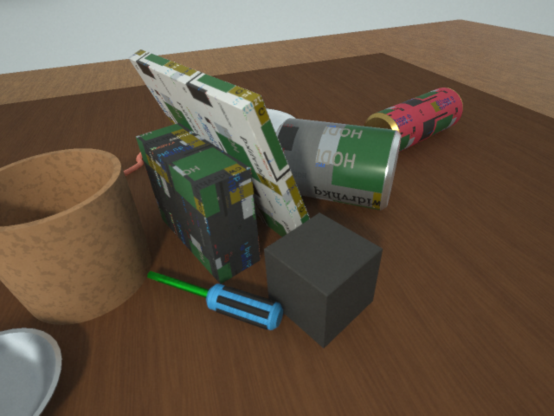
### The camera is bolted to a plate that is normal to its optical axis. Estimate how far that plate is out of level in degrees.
Approx. 53°

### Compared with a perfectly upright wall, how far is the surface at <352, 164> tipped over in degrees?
Approx. 32°

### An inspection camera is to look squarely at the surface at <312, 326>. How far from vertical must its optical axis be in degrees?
Approx. 90°

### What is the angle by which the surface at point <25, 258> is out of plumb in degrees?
Approx. 1°

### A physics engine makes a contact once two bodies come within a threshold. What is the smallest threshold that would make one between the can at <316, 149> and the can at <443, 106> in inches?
Approx. 1.7 inches

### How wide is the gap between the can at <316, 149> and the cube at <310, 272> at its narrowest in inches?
Approx. 2.4 inches

